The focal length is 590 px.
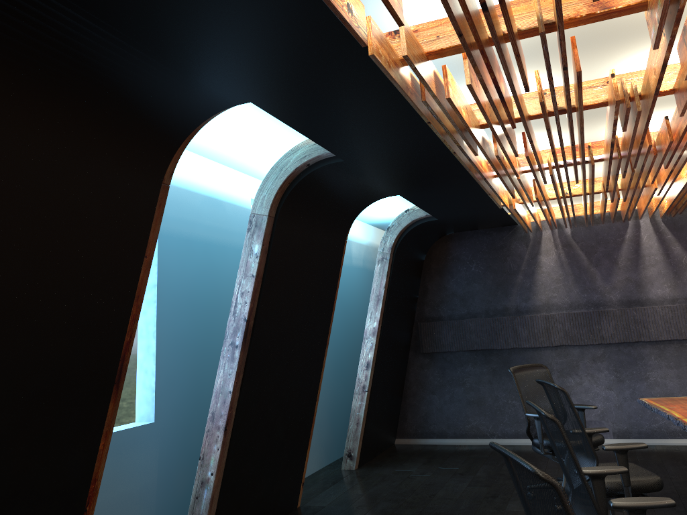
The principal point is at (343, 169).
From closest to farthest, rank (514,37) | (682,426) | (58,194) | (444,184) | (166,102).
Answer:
(514,37)
(58,194)
(166,102)
(682,426)
(444,184)

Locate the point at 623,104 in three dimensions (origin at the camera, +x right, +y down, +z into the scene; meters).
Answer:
(1.83, -0.42, 3.84)

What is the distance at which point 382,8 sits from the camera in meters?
3.59

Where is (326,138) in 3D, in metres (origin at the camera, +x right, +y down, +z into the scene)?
(-0.12, -0.22, 4.26)

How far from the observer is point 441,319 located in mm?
9021

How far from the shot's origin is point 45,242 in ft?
9.56

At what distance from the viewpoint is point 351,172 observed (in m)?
5.21

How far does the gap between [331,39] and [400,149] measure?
1931 mm

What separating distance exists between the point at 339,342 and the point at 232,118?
477 centimetres

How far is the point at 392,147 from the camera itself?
4.57 m

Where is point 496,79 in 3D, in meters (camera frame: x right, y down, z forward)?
(0.80, -0.47, 3.10)

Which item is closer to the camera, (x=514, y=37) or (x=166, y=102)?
(x=514, y=37)

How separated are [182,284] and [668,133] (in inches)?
172

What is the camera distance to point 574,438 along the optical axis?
169 inches

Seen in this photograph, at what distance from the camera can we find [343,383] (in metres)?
8.64

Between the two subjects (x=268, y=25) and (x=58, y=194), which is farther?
(x=58, y=194)

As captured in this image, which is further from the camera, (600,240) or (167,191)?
(600,240)

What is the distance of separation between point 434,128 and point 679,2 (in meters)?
1.65

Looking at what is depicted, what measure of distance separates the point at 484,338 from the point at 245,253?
513cm

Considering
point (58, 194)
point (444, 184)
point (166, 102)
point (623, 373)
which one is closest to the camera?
point (58, 194)

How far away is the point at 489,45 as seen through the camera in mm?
3020

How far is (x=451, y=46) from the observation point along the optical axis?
311 centimetres

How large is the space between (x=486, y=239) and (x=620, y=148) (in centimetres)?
396
